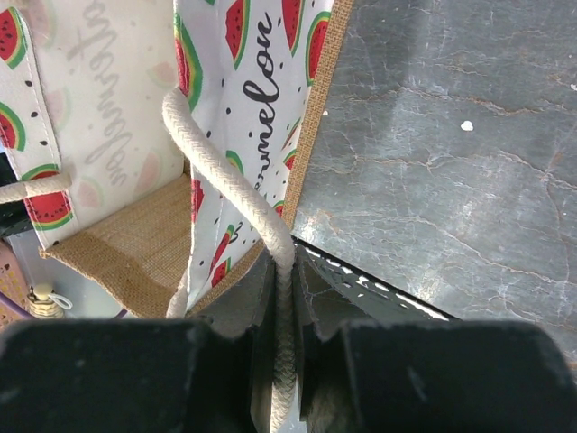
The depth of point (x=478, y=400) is 1.2 in.
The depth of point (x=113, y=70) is 9.4 in.
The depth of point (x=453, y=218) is 10.1 in.
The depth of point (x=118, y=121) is 10.0 in.
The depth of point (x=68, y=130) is 9.0 in.
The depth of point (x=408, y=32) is 8.4 in.
